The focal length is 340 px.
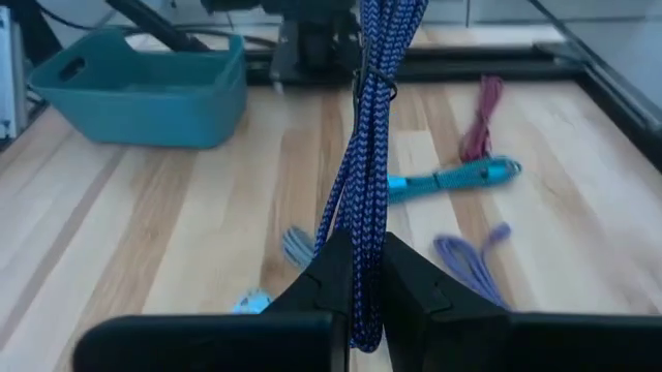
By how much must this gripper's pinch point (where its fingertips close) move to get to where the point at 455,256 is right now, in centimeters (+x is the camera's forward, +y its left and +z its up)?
(17.0, -9.0, -3.8)

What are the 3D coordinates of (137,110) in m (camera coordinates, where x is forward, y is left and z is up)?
(0.344, 0.199, 0.079)

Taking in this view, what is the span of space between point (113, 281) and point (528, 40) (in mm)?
627

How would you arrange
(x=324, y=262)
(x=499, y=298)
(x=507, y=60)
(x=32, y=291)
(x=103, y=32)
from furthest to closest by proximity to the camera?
(x=507, y=60), (x=103, y=32), (x=32, y=291), (x=499, y=298), (x=324, y=262)

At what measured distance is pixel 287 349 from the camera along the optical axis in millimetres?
37

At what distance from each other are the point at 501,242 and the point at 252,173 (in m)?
0.25

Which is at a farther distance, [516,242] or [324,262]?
[516,242]

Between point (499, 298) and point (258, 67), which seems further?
point (258, 67)

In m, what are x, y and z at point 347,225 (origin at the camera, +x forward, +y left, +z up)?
(0.101, -0.004, -0.011)

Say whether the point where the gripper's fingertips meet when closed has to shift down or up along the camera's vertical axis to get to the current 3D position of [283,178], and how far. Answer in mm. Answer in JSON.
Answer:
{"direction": "up", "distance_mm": 29}

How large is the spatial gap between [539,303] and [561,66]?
36.9cm

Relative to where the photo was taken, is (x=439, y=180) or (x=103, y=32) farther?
(x=103, y=32)

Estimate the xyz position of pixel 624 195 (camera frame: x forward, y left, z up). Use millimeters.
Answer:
(332, -285, -7)

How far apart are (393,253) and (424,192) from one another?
0.26 meters

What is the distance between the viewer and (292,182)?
13.86 inches

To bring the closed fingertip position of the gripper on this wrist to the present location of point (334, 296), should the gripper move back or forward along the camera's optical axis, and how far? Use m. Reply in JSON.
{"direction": "back", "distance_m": 0.043}

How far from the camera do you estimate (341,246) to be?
95mm

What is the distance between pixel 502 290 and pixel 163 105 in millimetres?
349

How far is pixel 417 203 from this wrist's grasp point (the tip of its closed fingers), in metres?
0.23

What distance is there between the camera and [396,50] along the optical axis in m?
0.10

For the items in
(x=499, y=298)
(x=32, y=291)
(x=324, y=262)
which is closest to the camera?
(x=324, y=262)

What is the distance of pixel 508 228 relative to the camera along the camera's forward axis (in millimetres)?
305

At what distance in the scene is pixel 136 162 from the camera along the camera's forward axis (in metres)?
0.38

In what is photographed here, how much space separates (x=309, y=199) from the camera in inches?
13.23

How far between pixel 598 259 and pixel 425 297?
30.4 centimetres

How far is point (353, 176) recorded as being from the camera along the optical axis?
10.1cm

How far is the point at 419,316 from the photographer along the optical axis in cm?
6.3
